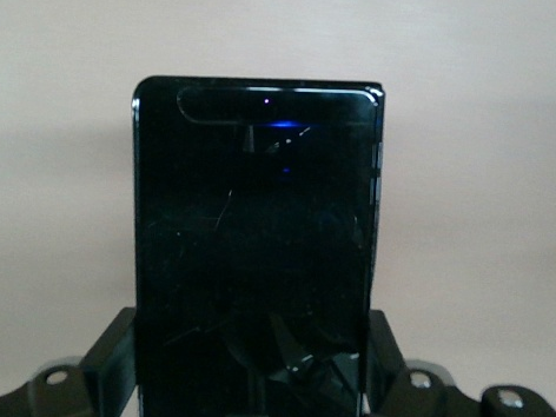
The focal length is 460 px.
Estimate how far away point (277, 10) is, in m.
0.27
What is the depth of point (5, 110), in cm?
28.5
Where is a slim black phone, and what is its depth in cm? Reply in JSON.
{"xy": [257, 170], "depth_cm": 12.9}
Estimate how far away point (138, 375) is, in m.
0.14
